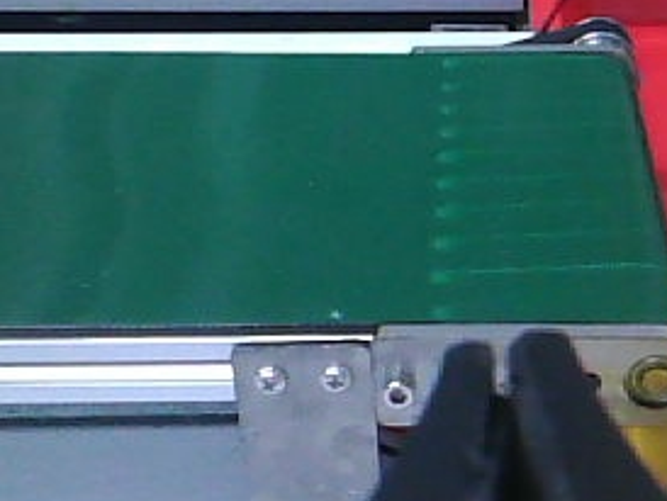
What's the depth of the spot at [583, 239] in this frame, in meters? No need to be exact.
The depth is 0.31m.
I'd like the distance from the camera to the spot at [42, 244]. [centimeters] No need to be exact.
It's roughly 33cm from the lens.
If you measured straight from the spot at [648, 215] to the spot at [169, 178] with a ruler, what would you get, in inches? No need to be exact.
Just about 5in.
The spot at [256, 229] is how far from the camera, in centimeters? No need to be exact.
Looks like 33cm.
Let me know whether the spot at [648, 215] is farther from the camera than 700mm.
no
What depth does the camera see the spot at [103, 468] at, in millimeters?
364mm.
